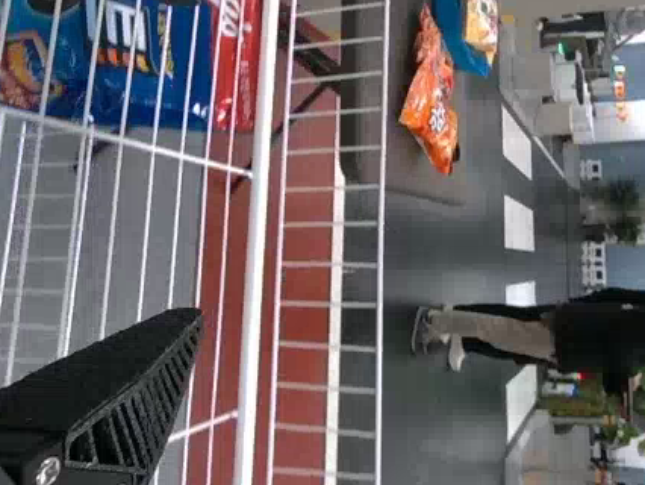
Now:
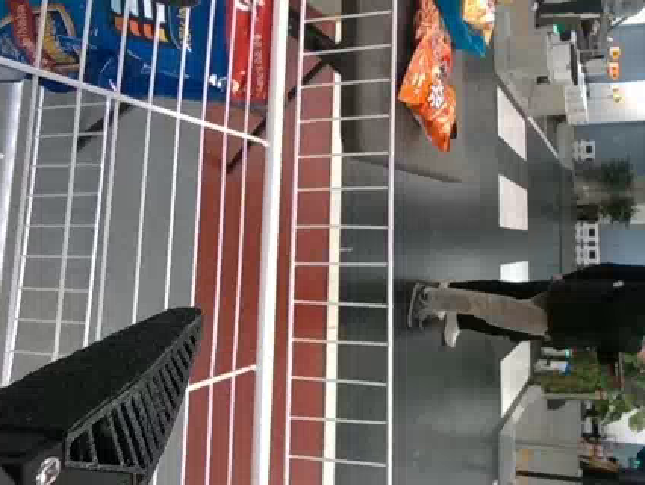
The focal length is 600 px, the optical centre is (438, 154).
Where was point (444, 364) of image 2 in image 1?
[448, 389]
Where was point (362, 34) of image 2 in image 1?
[361, 56]
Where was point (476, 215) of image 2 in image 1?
[480, 237]
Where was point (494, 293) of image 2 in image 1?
[499, 315]
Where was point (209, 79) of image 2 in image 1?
[191, 109]
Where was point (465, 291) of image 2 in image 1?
[470, 314]
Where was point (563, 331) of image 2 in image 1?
[571, 355]
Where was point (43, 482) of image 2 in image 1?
on the gripper
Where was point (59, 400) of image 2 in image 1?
on the gripper
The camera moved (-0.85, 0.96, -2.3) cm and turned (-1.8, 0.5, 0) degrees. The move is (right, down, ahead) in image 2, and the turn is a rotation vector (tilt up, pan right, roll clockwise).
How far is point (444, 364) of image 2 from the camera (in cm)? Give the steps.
Same point in image 1: (448, 389)
Lens distortion: small
Without the rotation = (448, 389) rotated by (1.8, -0.5, 0) degrees = (443, 367)
Shift in y = 367 - 364 = 3 px, too small to triangulate
Depth by eye ~ 389.0 cm
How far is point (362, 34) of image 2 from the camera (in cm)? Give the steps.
Same point in image 1: (361, 56)
Lens distortion: small
Without the rotation = (361, 56) rotated by (1.8, -0.5, 0) degrees = (355, 36)
Shift in x = 355 - 362 = -7 px, too small to triangulate
Depth by eye ~ 108.7 cm
